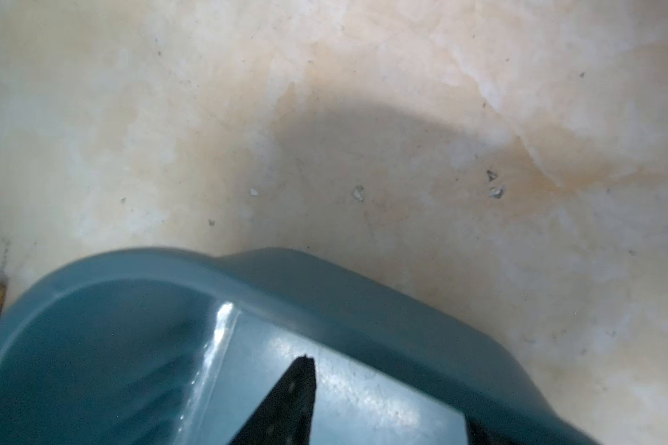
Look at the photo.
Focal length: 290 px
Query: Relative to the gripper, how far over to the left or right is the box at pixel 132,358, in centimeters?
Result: left 8.3cm
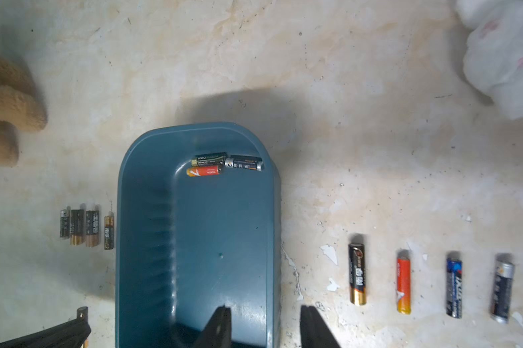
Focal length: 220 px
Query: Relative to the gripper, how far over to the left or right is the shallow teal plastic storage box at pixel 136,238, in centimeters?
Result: left 13.0cm
